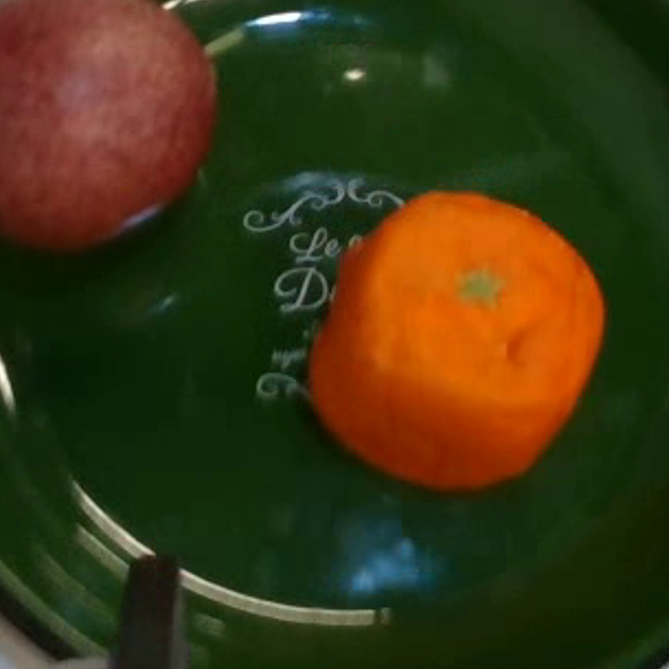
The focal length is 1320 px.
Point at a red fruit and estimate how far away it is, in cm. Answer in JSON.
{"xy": [66, 112], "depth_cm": 28.6}
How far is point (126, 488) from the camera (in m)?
0.317
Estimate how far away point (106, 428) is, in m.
0.322
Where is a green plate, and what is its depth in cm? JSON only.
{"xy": [621, 55], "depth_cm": 34.9}
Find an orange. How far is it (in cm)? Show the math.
Pixel: (459, 341)
Edge pixels: (405, 482), (509, 205)
Size in the image = √((509 - 405)² + (482 - 205)²) = 296 px
Physical size ≈ 6.9 cm
Distance from the camera = focal length × physical size / size in the image = 1320 × 6.9 / 296 = 30.8 cm
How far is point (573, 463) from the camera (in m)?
0.325
